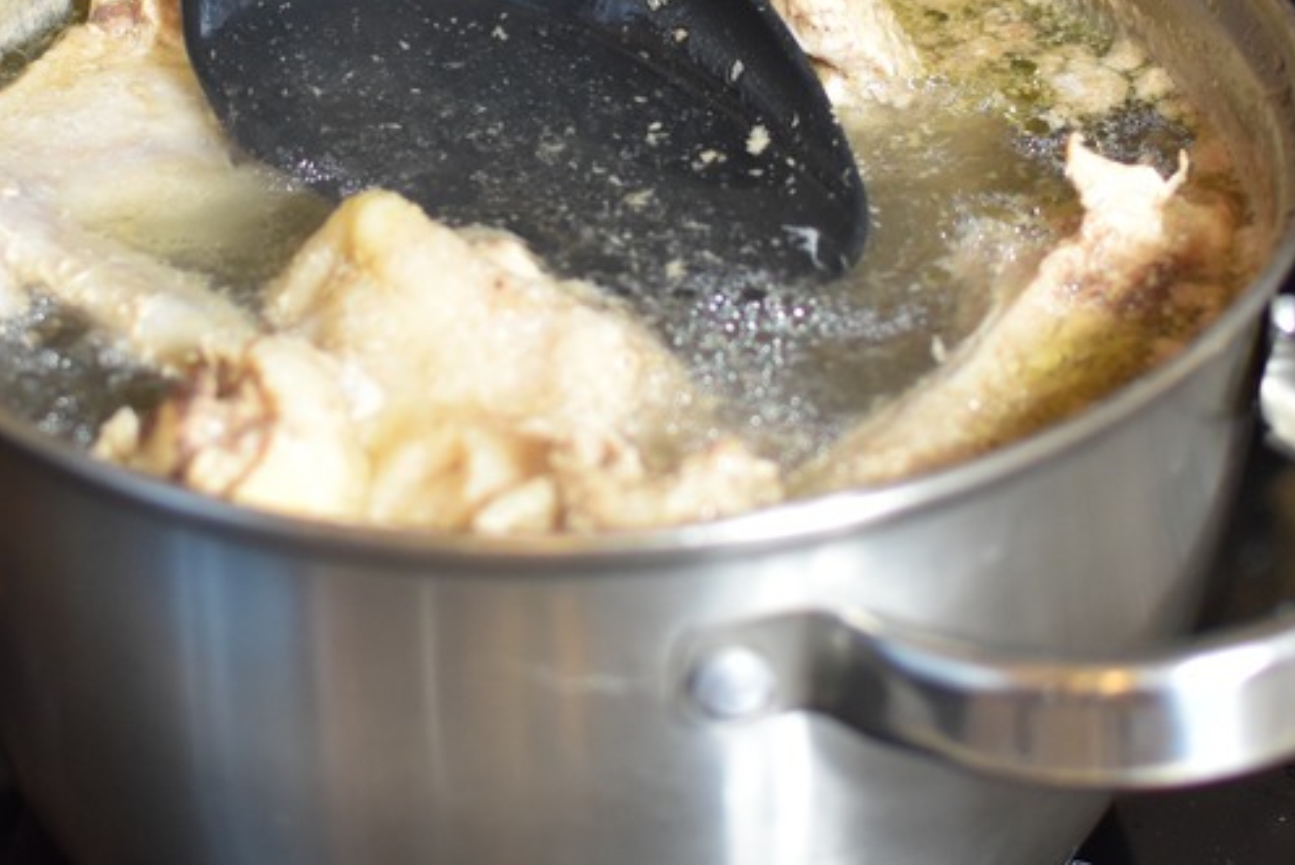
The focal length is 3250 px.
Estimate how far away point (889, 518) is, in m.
0.40
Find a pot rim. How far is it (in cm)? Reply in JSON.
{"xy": [706, 531], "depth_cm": 39.1}
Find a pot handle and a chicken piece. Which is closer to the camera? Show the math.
Pot handle: at (1170, 683), depth ≈ 40.1 cm
Chicken piece: at (447, 395), depth ≈ 47.2 cm
Depths: 40.1 < 47.2
Closer to the camera: pot handle
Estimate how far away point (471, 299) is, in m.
0.48
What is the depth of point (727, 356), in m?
0.49
